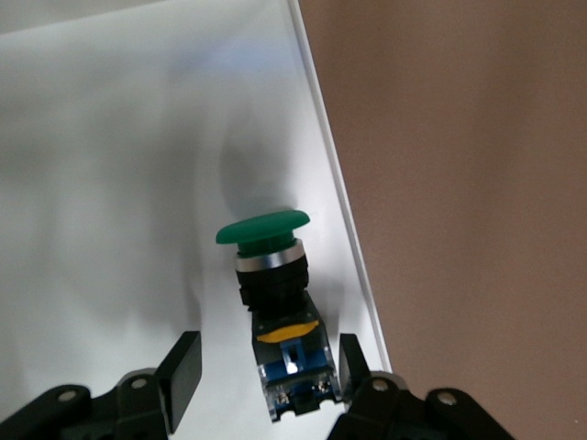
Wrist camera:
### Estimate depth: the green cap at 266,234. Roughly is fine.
0.14 metres

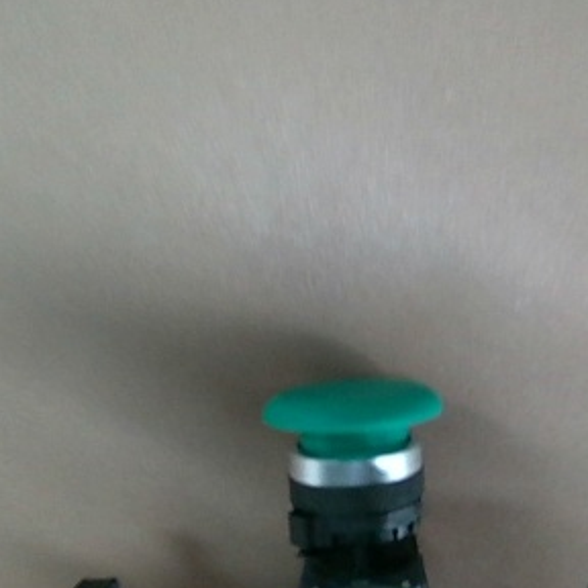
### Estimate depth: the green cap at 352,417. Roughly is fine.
0.17 metres

